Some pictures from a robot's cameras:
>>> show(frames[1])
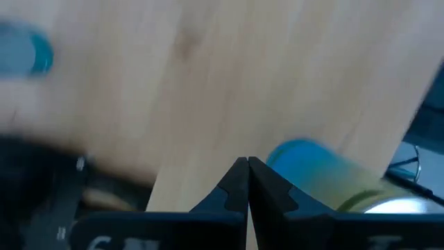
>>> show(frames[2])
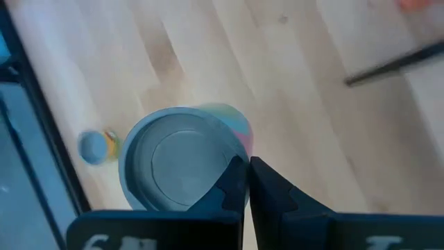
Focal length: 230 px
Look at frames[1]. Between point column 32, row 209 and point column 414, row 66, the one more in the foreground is point column 414, row 66.
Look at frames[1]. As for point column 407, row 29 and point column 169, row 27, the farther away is point column 169, row 27.
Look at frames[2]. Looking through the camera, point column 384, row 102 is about 13 inches away.
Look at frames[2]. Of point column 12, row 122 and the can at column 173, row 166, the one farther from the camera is point column 12, row 122.
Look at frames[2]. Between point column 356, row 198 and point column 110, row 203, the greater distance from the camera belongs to point column 110, row 203.
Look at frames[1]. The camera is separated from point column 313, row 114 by 7 inches.
